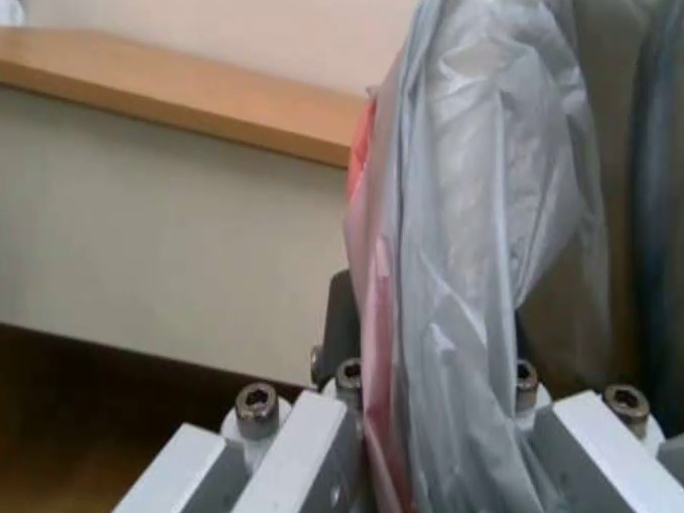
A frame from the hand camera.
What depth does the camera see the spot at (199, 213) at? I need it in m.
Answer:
Around 0.361 m
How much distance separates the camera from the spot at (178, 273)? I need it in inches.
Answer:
Around 14.9 in
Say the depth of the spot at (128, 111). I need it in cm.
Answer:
Around 33.7 cm
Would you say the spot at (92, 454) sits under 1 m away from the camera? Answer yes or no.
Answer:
Yes
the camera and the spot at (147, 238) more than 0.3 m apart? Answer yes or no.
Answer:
Yes
